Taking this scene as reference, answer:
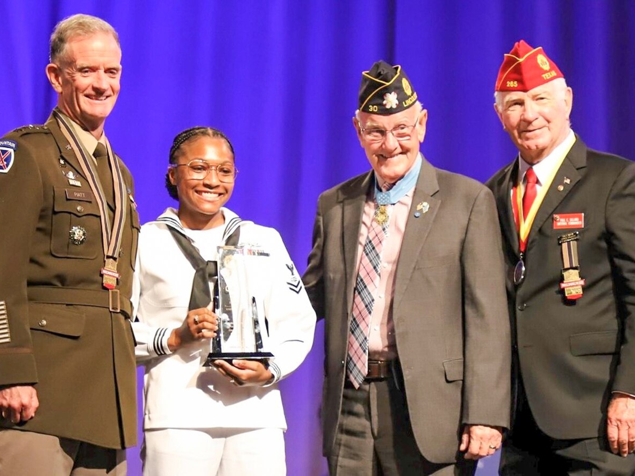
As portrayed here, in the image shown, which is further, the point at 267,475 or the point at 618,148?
the point at 618,148

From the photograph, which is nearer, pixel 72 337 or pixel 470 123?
pixel 72 337

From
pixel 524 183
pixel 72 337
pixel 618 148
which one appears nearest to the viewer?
pixel 72 337

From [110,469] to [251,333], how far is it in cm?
58

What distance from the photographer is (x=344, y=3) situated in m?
9.10

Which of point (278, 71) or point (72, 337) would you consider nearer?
point (72, 337)

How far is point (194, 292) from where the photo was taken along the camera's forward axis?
517cm

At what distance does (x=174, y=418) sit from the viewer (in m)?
4.97

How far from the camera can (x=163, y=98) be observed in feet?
29.3

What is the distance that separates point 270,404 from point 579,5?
4.29 meters

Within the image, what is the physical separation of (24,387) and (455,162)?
4.87 m

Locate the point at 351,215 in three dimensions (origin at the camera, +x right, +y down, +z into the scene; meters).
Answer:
(0.11, -0.07, 5.66)

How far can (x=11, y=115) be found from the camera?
8621mm

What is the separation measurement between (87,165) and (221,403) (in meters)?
0.78

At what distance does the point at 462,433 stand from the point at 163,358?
35.0 inches

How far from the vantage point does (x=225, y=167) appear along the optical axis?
216 inches

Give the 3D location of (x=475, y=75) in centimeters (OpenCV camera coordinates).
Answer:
(78, -81, 891)

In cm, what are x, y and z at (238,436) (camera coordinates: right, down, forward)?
(-22, 56, 505)

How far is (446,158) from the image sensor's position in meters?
8.91

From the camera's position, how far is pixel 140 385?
28.3 ft

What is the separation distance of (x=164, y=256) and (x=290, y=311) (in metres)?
0.43

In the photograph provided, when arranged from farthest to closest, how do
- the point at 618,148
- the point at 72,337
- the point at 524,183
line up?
the point at 618,148 > the point at 524,183 > the point at 72,337

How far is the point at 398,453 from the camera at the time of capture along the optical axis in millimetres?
5156
